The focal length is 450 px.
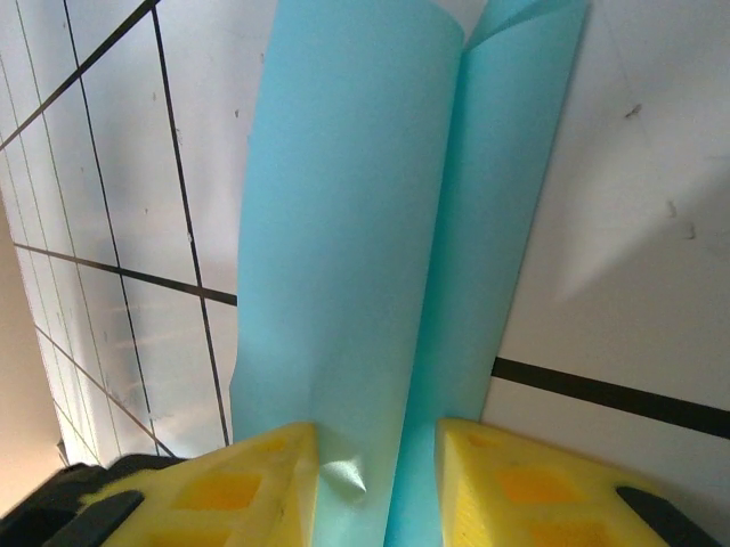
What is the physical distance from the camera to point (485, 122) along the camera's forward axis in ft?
0.23

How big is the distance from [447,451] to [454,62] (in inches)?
2.60

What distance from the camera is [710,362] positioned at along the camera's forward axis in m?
0.06

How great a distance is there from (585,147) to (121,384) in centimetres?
31.2

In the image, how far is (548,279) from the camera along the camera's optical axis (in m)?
0.07

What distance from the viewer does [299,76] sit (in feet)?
0.30

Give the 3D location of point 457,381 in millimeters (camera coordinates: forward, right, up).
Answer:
(86, 18, -20)

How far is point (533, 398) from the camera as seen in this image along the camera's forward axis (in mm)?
78

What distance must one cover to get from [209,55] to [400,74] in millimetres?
80

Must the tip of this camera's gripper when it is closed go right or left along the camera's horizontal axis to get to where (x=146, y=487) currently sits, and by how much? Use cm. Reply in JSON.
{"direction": "left", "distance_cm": 3.5}

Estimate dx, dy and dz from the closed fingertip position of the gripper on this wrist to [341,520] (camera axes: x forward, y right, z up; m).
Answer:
(0.010, -0.007, -0.021)

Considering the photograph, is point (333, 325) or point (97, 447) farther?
point (97, 447)

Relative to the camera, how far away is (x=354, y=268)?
0.295 feet

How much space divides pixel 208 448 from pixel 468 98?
0.613 feet

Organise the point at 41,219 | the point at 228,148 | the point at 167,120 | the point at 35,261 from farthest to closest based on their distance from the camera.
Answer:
the point at 35,261 → the point at 41,219 → the point at 167,120 → the point at 228,148

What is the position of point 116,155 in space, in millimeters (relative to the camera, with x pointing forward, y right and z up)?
(205, -113, 56)

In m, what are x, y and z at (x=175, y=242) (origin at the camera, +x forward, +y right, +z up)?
(0.177, -0.075, 0.014)

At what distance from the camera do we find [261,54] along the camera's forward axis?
112mm

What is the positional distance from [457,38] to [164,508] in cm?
8.3

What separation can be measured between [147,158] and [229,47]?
78mm

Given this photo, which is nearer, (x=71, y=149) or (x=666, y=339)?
(x=666, y=339)

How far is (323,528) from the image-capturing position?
0.10 metres

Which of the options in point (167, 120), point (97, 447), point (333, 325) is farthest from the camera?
point (97, 447)

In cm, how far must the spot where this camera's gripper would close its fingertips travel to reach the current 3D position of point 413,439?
0.8

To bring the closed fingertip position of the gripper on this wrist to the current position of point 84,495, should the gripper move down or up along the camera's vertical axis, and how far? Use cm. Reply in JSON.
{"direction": "down", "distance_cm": 3.3}

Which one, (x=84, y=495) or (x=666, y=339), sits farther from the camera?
(x=84, y=495)

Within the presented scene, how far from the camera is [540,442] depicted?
0.08 m
